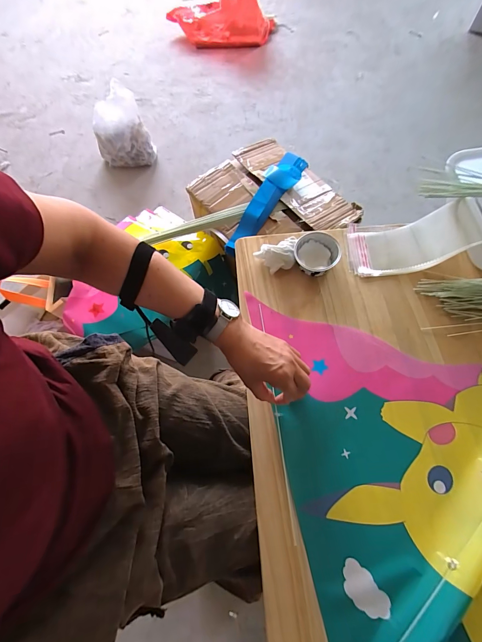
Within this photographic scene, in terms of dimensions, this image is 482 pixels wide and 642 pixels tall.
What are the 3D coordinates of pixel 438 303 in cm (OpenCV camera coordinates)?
(34.9, -3.2, 55.5)

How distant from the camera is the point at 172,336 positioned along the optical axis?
1.360 ft

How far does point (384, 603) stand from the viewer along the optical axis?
402mm

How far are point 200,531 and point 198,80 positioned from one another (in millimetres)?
2157

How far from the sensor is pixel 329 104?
1.64 metres

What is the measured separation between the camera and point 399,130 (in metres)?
1.53

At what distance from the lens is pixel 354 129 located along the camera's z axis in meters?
1.57

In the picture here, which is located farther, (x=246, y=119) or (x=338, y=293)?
(x=246, y=119)

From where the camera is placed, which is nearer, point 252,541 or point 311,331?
point 252,541

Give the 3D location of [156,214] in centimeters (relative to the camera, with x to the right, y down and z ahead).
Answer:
(-28.4, -35.8, 105.6)

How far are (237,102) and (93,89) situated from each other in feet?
2.67

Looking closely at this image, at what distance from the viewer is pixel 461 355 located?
0.52 metres

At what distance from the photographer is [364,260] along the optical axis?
23.35 inches

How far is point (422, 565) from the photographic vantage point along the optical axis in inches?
16.17

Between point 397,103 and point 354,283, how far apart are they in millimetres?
1559

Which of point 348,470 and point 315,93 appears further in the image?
point 315,93

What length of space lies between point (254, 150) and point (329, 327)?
2.377ft

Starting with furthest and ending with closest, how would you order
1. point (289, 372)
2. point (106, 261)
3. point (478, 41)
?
point (478, 41)
point (289, 372)
point (106, 261)

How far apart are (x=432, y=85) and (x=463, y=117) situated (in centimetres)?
27.2

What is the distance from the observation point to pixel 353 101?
5.388 feet

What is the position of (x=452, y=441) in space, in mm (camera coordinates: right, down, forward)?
(316, 180, 471)

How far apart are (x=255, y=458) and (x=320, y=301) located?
28.7 centimetres

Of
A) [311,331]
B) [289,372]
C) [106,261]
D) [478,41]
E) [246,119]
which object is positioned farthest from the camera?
[478,41]
